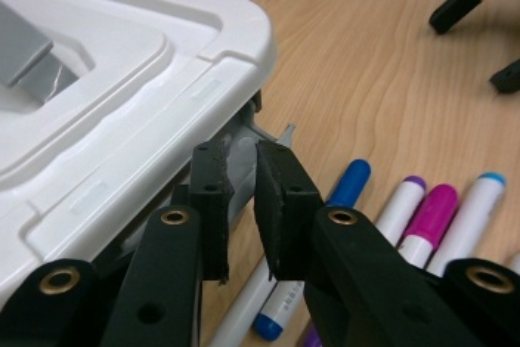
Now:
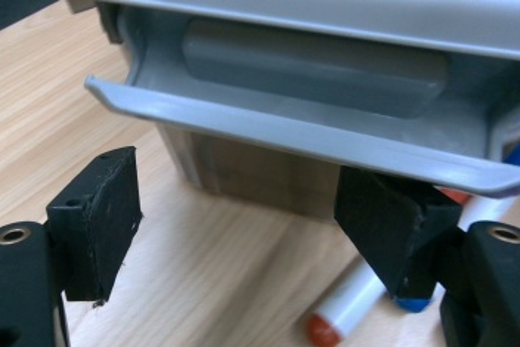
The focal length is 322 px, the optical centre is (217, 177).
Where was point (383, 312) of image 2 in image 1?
[253, 346]
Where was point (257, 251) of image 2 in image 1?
hidden
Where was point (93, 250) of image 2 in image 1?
on the gripper
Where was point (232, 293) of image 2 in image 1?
out of view
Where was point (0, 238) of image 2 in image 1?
on the gripper
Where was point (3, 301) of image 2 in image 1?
on the gripper
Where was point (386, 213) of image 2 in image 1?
on the gripper
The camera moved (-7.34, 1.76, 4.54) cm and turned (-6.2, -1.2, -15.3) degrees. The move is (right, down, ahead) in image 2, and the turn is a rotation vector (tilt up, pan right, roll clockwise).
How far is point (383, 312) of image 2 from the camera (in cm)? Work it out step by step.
Same point in image 1: (253, 346)
Lens distortion: small
Corrected for the turn = (253, 346) rotated by (6.2, 1.2, 15.3) degrees = (219, 308)
Disparity in x = 219 - 383 = -164 px
Pixels from centre = 219 - 217 = 2 px
Depth = (focal length * move right - pixels from centre * move ahead) / disparity = (322 * (-7.34) - 2 * 4.54) / (-164) = (-2363.48 - 9.08) / (-164) = -2372.56 / (-164) = 14.5 cm
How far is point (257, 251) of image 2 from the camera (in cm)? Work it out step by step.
Same point in image 1: hidden, so can't triangulate
Depth ~ 16.1 cm
